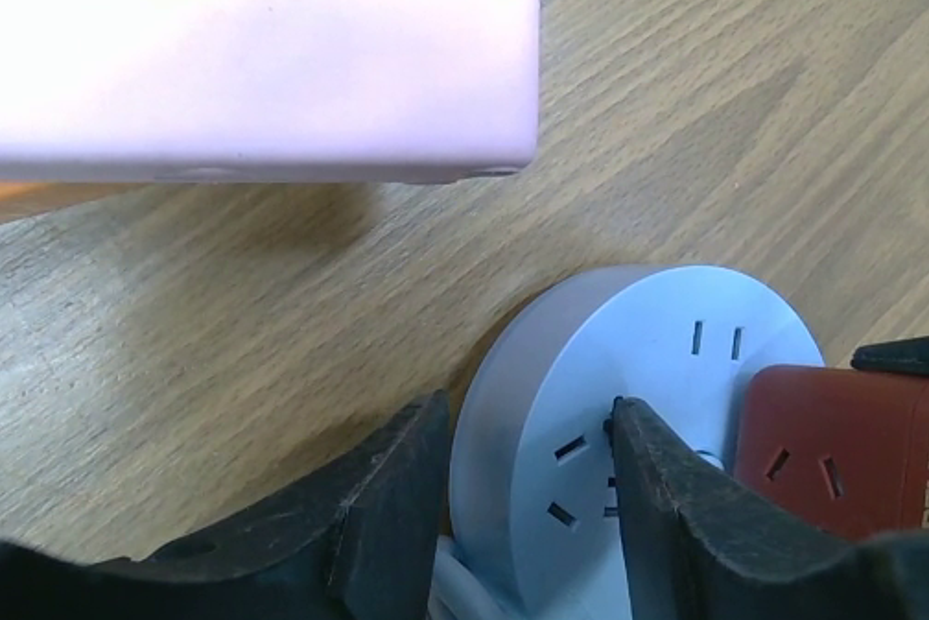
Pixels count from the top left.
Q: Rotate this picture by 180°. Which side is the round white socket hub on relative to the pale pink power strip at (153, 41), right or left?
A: left
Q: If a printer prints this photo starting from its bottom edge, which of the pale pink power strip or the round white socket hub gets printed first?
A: the round white socket hub
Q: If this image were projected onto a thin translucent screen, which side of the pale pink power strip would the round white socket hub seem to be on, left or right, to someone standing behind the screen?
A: left
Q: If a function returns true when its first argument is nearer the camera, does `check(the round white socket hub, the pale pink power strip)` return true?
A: no
